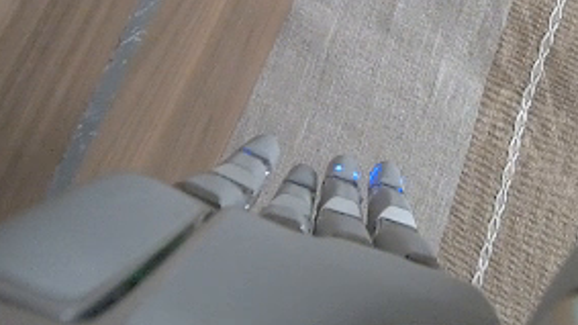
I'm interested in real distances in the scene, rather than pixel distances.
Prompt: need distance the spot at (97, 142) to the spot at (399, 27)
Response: 33.6 cm

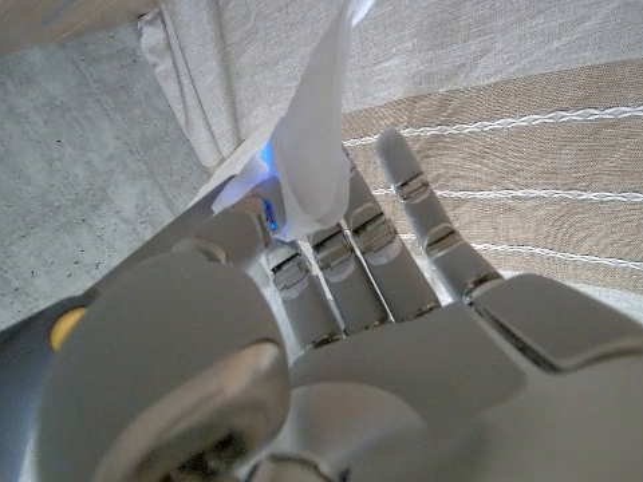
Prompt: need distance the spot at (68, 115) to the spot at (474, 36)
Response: 82.5 cm

